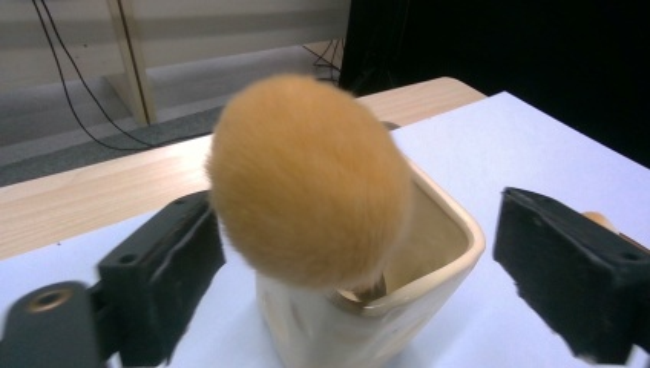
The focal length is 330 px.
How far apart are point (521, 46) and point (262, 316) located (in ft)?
3.613

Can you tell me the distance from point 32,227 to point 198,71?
134.8cm

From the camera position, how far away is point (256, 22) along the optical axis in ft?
4.600

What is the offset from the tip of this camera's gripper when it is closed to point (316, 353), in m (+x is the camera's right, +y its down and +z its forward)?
(-0.013, 0.062, 0.023)

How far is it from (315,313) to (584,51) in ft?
3.515

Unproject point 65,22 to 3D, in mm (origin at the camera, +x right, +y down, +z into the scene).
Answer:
(-773, -481, 980)

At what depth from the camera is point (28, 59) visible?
97.4 cm

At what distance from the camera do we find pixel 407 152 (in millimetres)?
370

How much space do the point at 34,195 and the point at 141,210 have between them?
8.9cm

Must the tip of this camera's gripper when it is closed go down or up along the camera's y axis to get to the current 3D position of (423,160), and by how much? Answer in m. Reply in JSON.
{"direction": "up", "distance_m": 0.034}

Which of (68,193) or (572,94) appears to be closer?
(68,193)

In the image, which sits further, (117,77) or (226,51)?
(226,51)

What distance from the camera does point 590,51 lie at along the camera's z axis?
84.7 cm

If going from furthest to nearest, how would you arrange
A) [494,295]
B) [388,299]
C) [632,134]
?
[632,134] > [494,295] > [388,299]

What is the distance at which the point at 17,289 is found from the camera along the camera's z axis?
0.648ft

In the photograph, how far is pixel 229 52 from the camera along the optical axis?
1.409 meters

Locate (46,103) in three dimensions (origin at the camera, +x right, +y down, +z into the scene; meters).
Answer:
(-1.048, -0.304, 1.240)

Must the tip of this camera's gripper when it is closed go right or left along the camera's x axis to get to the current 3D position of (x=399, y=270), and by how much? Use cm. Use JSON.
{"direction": "right", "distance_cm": 3.5}

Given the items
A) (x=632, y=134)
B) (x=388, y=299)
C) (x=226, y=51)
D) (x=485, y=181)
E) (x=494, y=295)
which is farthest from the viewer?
(x=226, y=51)

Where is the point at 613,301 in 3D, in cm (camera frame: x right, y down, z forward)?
(5.3, 2.1, 6.1)

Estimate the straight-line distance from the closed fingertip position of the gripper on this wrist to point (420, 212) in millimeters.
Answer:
71

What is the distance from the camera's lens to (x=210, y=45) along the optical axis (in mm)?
1336

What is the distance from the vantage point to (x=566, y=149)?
17.20 inches

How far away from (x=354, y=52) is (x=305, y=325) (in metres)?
1.330

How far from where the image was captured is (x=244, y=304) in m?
0.214

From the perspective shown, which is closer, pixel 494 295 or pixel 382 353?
pixel 382 353

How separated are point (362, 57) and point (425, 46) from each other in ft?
0.810
